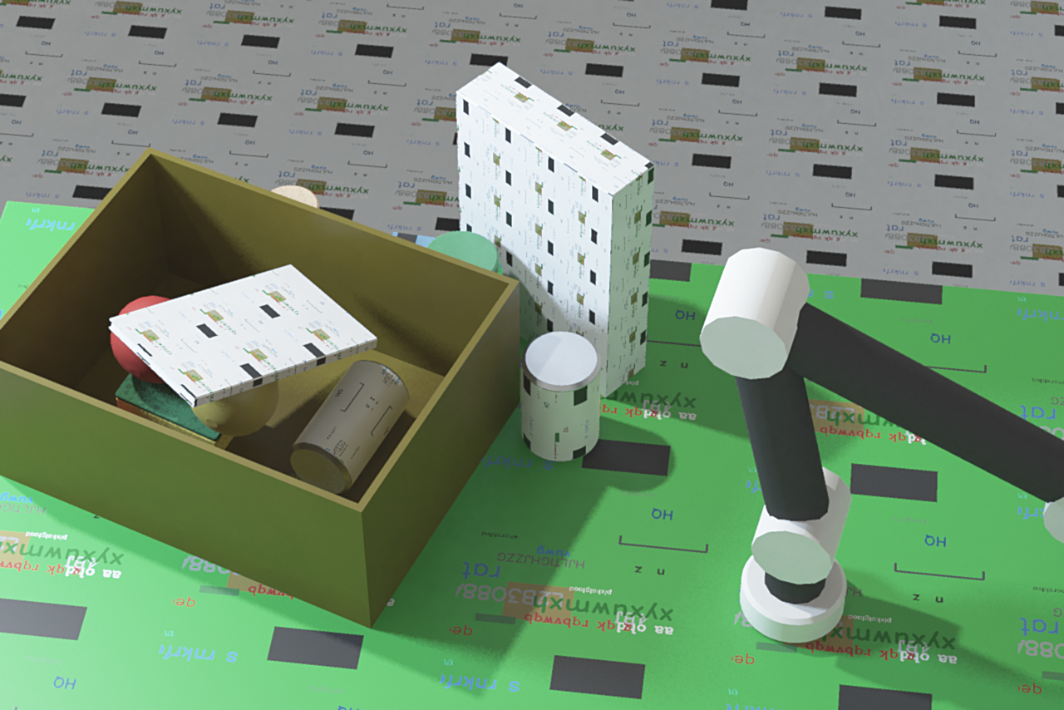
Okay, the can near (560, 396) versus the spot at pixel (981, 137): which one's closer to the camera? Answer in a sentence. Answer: The closer one is the can near (560, 396).
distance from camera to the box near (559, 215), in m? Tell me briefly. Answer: Maybe 2.35m.
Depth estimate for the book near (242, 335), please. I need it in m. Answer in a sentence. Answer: I'd estimate 2.32m.
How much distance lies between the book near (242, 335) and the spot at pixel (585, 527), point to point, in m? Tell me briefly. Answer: roughly 0.36m
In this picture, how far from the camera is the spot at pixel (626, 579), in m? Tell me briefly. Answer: 2.33m from the camera.
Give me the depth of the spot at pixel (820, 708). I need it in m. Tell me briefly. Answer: Roughly 2.24m.
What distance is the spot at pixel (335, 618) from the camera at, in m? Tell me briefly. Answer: 2.30m or so.
